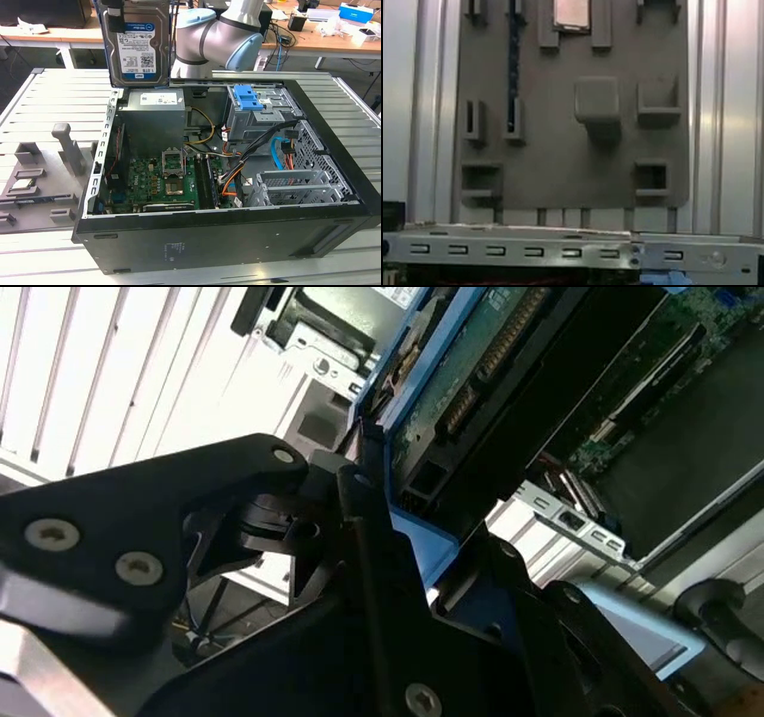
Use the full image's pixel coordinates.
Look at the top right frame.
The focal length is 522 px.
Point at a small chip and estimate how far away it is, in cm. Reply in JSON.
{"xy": [573, 9], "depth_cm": 46.7}
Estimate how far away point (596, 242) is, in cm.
30.6
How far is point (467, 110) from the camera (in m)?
0.450
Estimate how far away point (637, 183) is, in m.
0.466
